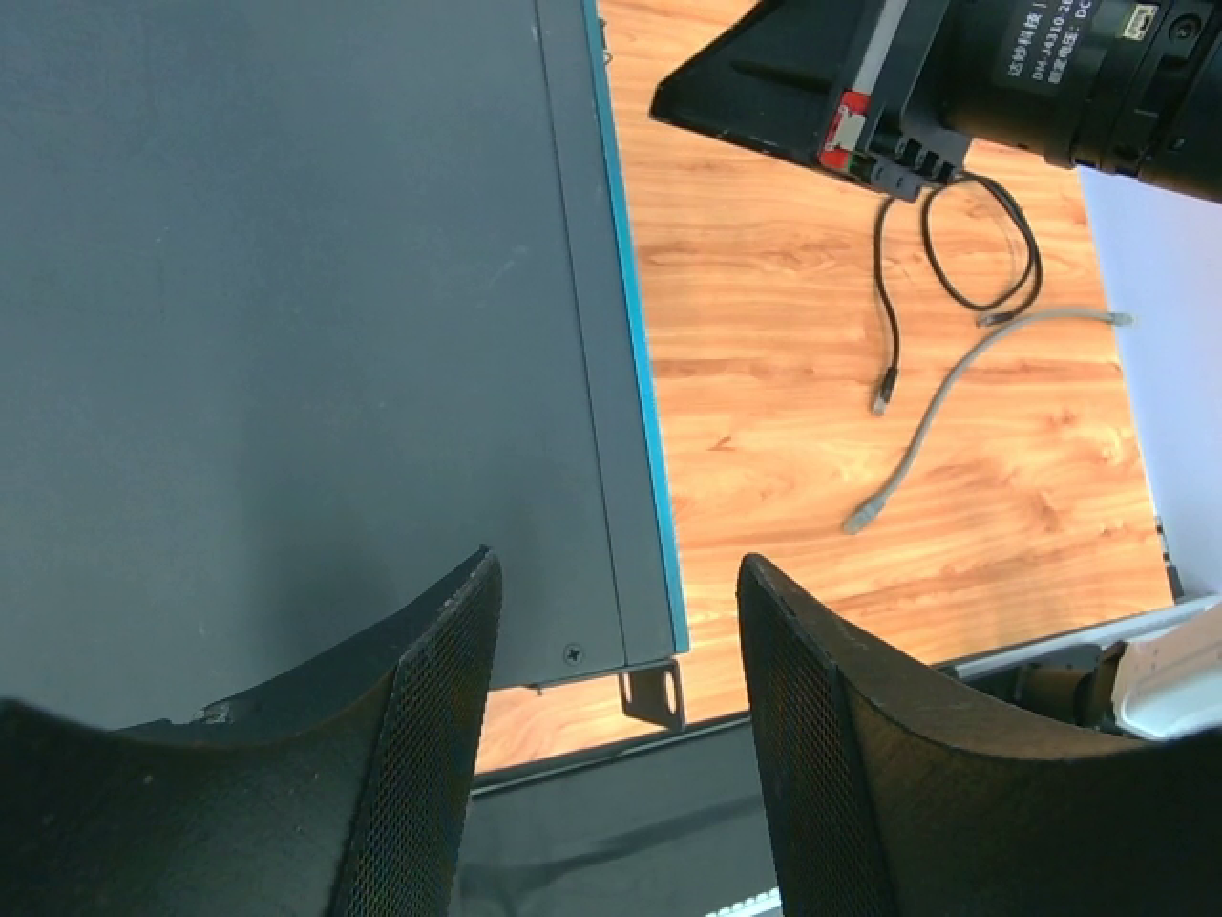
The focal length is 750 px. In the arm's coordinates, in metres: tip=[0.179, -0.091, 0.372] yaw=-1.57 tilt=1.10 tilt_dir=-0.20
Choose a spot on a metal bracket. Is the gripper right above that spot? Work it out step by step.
Metal bracket: pixel (652, 688)
Going straight down, the gripper lands at: (548, 577)
Error right in the picture: about 0.034 m
Error up in the picture: about -0.030 m
Picture right, in the arm's axes = (cos(yaw), sin(yaw)) = (cos(-1.57), sin(-1.57)) = (0.001, -1.000)
Picture up, in the arm's axes = (-sin(yaw), cos(yaw)) = (1.000, 0.001)
Move = error right * picture right + error up * picture up = 0.034 * (0.001, -1.000) + (-0.030) * (1.000, 0.001) = (-0.030, -0.034) m
Goal = tip + move = (0.179, -0.091) + (-0.030, -0.034) = (0.149, -0.125) m
Length of the move = sqrt((-0.030)^2 + (-0.034)^2) = 0.045 m
Lined up (within 0.02 m)? 0.045 >= 0.02, so no
